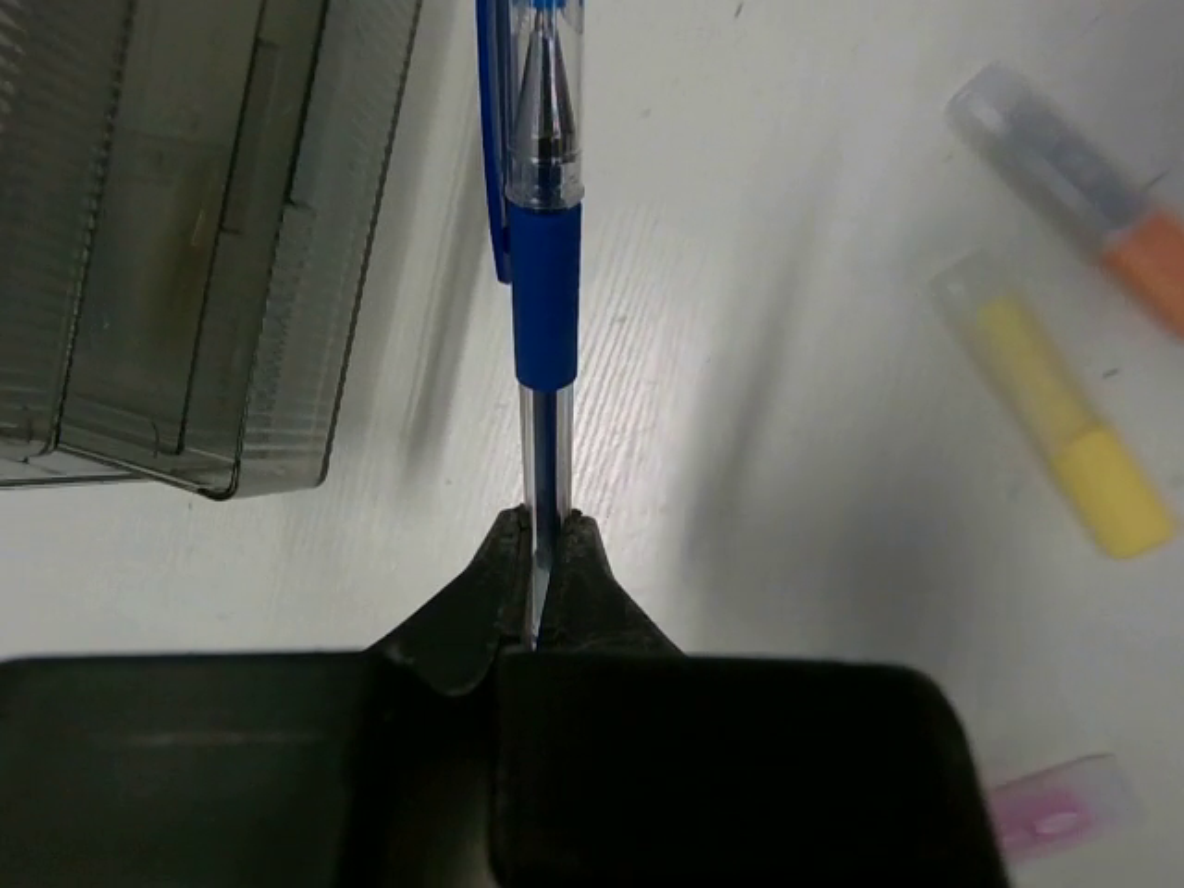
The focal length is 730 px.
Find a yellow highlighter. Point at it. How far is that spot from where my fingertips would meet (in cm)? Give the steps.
Where the fingertips would meet: at (552, 532), depth ~ 14.9 cm
Yellow highlighter: at (1099, 472), depth ~ 24.3 cm
Forward = object depth - fingertip depth = 24.3 - 14.9 = 9.4 cm
Right of the fingertips ~ 18.2 cm
Down from the fingertips ~ -0.9 cm
Straight-line distance = sqrt(forward**2 + right**2 + down**2) = sqrt(9.4**2 + 18.2**2 + (-0.9)**2) = 20.5 cm
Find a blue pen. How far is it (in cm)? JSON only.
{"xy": [528, 37], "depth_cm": 9.0}
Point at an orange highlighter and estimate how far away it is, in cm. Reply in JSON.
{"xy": [1018, 130], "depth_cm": 25.1}
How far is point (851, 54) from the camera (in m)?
0.270
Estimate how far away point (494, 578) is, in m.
0.105
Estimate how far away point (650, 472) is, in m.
0.286
